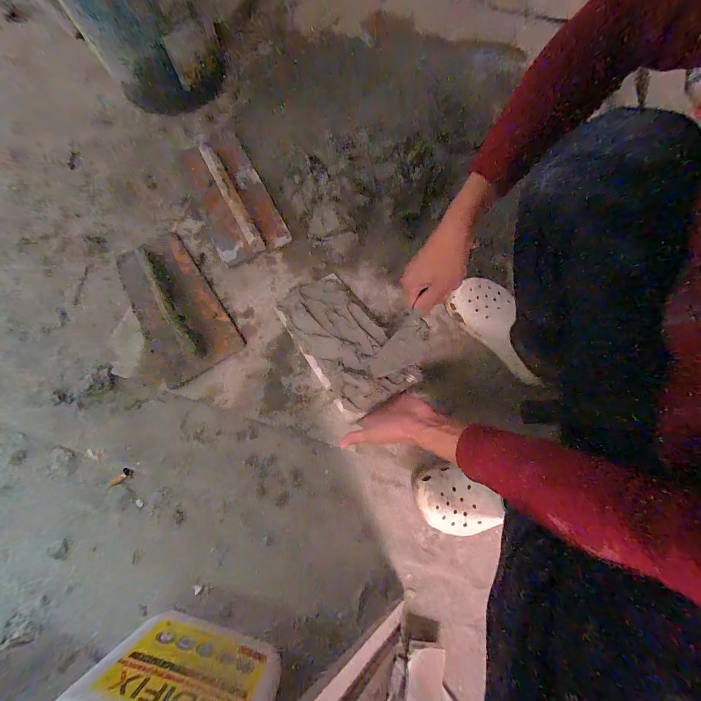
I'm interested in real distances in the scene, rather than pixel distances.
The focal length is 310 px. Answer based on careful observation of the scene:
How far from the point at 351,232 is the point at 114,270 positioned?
1.553 feet

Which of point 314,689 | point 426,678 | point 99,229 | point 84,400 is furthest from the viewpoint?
point 99,229

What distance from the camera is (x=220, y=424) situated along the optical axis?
553mm

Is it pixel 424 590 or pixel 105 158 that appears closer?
pixel 424 590

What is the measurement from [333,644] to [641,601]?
0.386 metres

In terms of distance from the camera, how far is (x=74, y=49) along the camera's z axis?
722 mm

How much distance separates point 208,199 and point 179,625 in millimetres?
718

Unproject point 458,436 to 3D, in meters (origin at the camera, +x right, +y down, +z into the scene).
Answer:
(0.128, 0.102, 0.373)

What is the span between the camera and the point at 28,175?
0.668 m

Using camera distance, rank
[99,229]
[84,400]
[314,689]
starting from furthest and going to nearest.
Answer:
[99,229] → [84,400] → [314,689]

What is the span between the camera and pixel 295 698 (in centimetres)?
36.8

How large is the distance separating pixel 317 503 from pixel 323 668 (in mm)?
198

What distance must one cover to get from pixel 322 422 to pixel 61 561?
464mm

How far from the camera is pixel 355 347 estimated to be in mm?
513

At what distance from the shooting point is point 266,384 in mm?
564

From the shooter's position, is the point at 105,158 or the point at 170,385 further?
the point at 105,158

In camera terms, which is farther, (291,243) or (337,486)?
(291,243)

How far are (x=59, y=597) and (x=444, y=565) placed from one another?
60.0 cm

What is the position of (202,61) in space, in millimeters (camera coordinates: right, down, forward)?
(-286, -558, 609)

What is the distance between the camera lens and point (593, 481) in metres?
0.276

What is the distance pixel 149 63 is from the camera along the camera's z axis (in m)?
0.611

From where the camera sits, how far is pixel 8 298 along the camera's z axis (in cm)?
60.5

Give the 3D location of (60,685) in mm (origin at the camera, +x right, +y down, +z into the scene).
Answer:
(-372, 430, 404)
